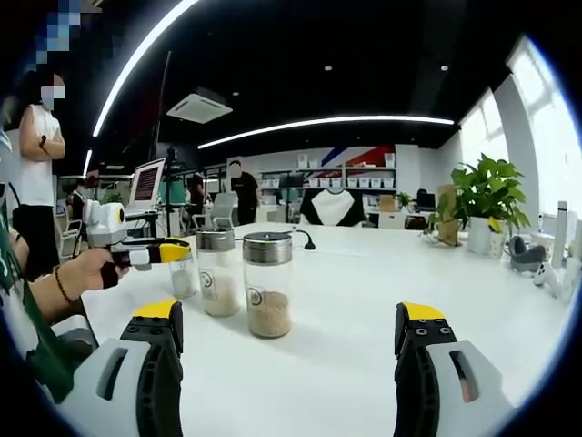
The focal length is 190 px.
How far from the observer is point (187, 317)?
0.222 meters

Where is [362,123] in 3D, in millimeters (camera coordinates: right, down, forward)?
(1841, -2344, 4074)

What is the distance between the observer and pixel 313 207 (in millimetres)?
1437

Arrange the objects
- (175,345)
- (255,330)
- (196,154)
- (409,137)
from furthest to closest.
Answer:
(409,137), (196,154), (255,330), (175,345)

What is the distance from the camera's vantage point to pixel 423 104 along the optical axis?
2.475 metres

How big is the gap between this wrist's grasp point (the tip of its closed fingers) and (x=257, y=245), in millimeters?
79

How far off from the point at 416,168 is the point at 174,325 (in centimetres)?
553.2

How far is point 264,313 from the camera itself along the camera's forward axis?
195mm

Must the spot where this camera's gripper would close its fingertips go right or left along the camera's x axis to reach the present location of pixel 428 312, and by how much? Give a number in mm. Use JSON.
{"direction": "right", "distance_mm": 68}

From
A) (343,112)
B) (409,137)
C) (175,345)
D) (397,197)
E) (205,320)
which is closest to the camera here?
(175,345)

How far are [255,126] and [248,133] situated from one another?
10.37 inches

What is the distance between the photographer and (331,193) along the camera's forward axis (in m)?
1.435

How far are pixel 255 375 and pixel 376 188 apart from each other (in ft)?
16.878

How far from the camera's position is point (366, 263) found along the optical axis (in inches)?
18.37

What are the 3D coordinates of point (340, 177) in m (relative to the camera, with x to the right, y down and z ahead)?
(1.435, -1.122, 5.012)

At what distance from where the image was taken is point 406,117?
2865 mm

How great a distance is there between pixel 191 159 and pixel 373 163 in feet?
14.457

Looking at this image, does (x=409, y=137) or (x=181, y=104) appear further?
(x=409, y=137)

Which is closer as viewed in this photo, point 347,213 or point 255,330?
point 255,330

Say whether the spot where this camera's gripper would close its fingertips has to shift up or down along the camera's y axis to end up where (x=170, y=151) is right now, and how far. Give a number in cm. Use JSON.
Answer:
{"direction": "up", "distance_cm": 77.5}

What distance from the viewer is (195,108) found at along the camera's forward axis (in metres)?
2.613

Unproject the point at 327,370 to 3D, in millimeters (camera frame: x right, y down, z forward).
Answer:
(40, 151, 144)

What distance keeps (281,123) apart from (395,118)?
99.31 inches

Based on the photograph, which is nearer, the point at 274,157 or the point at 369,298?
the point at 369,298

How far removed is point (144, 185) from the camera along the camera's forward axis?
2.499ft

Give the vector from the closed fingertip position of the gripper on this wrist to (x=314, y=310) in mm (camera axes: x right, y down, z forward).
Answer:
(28, 83, 135)

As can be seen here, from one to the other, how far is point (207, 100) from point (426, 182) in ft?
17.252
